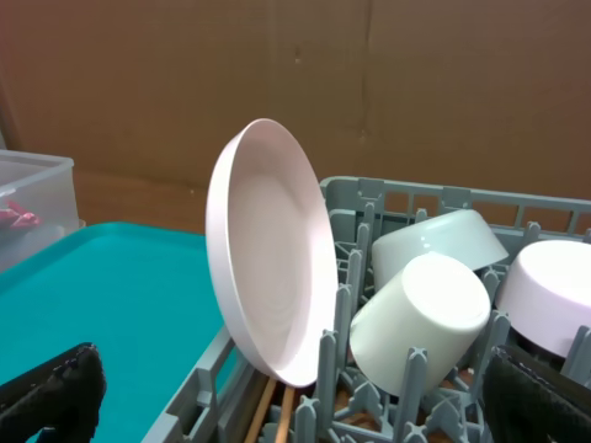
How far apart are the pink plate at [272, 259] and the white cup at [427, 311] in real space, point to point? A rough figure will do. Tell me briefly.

My estimate is 12 centimeters.

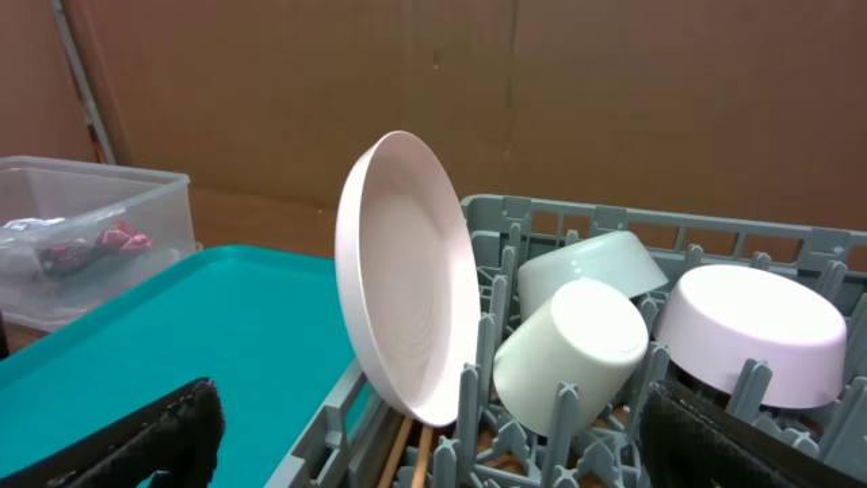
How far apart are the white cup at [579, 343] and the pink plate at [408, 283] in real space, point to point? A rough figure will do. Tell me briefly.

My estimate is 12 centimeters.

